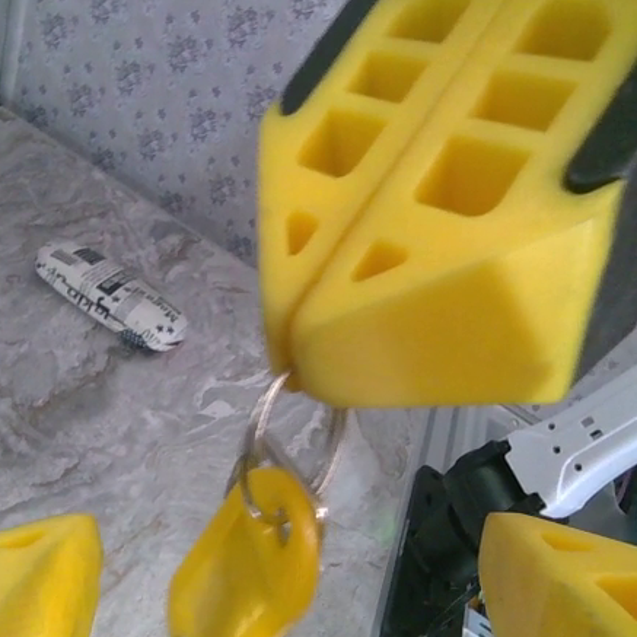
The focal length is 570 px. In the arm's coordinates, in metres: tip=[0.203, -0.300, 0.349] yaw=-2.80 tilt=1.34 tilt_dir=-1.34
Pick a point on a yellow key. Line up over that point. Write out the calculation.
Yellow key: at (244, 583)
Where the gripper would land: (290, 545)
Offset right in the picture: about -0.012 m
Offset up in the picture: about -0.014 m
Picture right, in the arm's axes = (cos(yaw), sin(yaw)) = (cos(-2.80), sin(-2.80)) = (-0.942, -0.335)
Picture up, in the arm's axes = (-sin(yaw), cos(yaw)) = (0.335, -0.942)
Move = offset right * picture right + offset up * picture up = -0.012 * (-0.942, -0.335) + (-0.014) * (0.335, -0.942) = (0.007, 0.017) m
Goal = tip + move = (0.203, -0.300) + (0.007, 0.017) = (0.210, -0.283) m
Length of the move = sqrt(0.007^2 + 0.017^2) = 0.018 m
Lined up before moving (within 0.02 m)? 0.018 < 0.02, so yes
